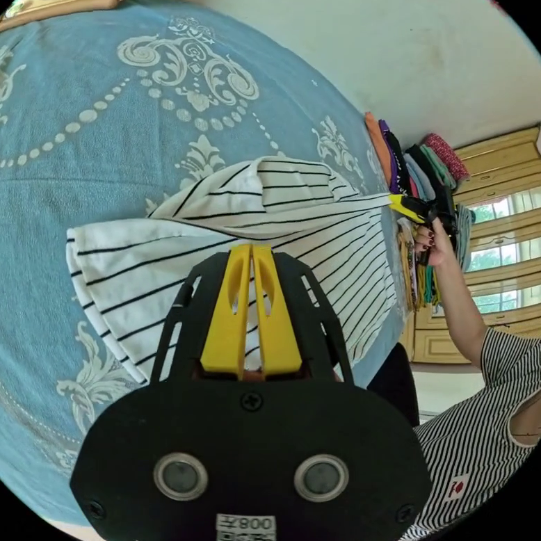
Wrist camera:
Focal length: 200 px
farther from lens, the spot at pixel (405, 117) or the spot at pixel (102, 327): The spot at pixel (405, 117)
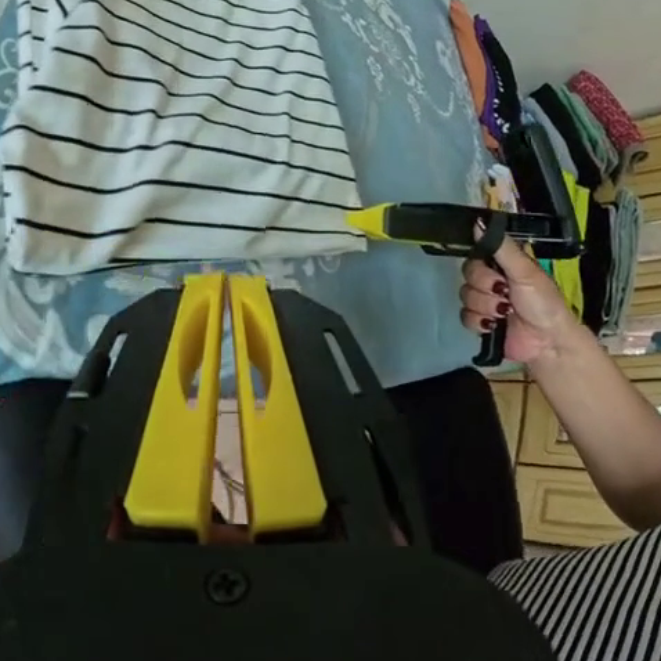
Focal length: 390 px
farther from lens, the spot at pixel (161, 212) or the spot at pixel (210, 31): The spot at pixel (210, 31)
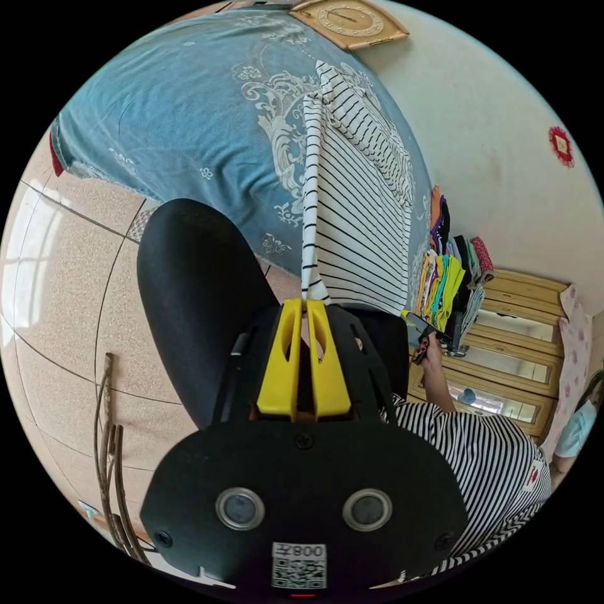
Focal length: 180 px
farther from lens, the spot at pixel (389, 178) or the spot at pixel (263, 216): The spot at pixel (389, 178)
